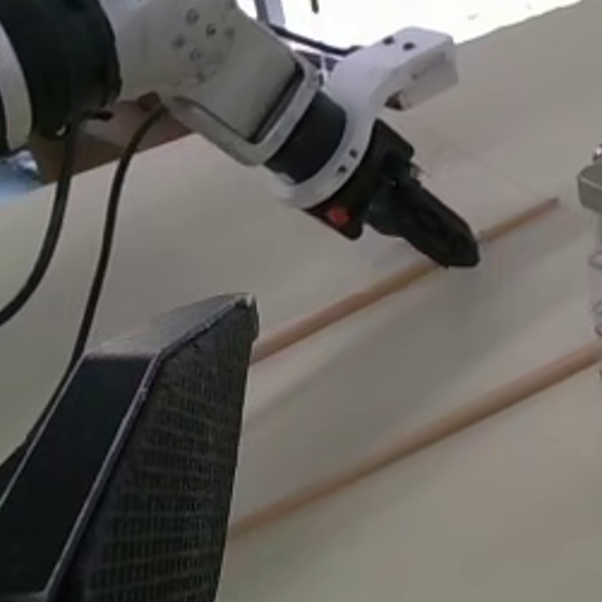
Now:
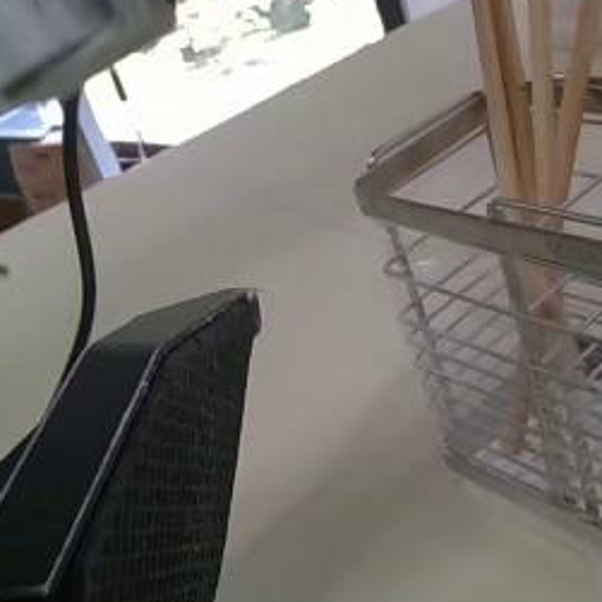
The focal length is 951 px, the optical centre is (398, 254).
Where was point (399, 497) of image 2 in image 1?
[550, 473]
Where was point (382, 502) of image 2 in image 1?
[533, 474]
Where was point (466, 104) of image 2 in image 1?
out of view
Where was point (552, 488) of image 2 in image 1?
out of view
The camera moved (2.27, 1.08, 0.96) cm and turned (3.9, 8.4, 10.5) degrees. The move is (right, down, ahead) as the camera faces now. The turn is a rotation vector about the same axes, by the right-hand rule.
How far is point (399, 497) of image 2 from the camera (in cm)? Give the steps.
Same point in image 1: (550, 473)
Lens distortion: small
Without the rotation = (550, 473) rotated by (-3.9, -8.4, -10.5) degrees = (455, 519)
Shift in x = 455 - 399 = 56 px
Pixels from centre = 455 - 398 = 57 px
Depth = (focal length * move right - pixels from centre * move ahead) / shift = (951 * 2.27 - 57 * 0.96) / 56 = (2158.77 - 54.72) / 56 = 2104.05 / 56 = 37.6 cm
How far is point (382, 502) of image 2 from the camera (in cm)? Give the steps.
Same point in image 1: (533, 474)
Lens distortion: small
Without the rotation = (533, 474) rotated by (-3.9, -8.4, -10.5) degrees = (438, 524)
Shift in x = 438 - 382 = 56 px
Pixels from centre = 438 - 398 = 40 px
Depth = (focal length * move right - pixels from centre * move ahead) / shift = (951 * 2.27 - 40 * 0.96) / 56 = (2158.77 - 38.4) / 56 = 2120.37 / 56 = 37.9 cm
